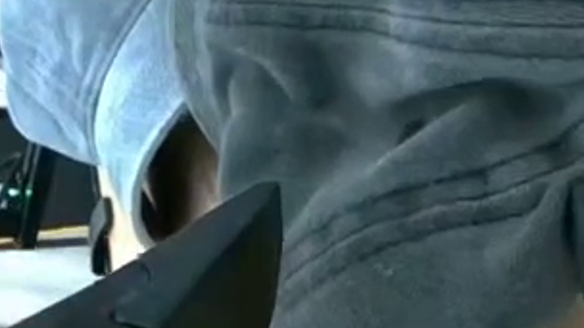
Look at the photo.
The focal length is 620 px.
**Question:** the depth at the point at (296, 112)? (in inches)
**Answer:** Somewhere near 4.5 inches.

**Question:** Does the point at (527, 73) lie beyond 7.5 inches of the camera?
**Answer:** No

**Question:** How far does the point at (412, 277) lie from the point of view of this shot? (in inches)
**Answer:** 4.0 inches from the camera.

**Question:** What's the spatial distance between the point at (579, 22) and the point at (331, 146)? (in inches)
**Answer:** Just about 1.9 inches.

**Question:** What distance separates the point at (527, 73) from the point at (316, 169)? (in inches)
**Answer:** It's about 1.7 inches.

